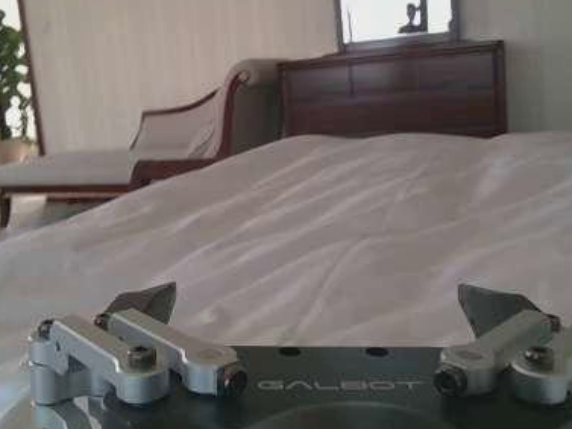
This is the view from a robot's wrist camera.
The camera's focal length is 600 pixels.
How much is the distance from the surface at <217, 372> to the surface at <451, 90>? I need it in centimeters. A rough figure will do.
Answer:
Approximately 291 centimeters.
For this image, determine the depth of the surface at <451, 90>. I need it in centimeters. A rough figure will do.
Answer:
Approximately 285 centimeters.
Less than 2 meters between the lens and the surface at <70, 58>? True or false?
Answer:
False.
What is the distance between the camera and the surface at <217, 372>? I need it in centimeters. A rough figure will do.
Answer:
Approximately 13 centimeters.
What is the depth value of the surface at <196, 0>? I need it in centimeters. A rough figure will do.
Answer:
Approximately 370 centimeters.
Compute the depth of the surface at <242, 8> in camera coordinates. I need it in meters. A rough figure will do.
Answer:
Approximately 3.61 meters.
